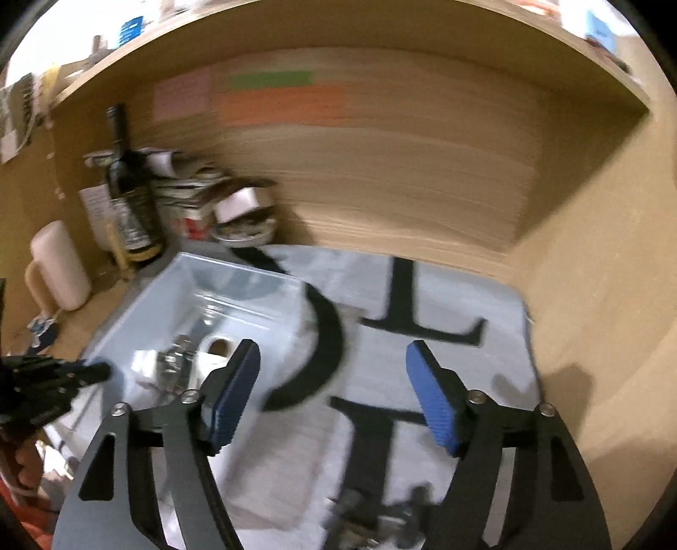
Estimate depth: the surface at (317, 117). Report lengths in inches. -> 13.5 in
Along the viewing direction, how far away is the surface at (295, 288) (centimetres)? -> 26.7 cm
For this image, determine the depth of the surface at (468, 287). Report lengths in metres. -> 0.356 m
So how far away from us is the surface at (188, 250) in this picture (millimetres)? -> 384 mm
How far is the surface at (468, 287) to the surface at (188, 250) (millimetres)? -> 447 mm
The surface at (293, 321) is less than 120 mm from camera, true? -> no
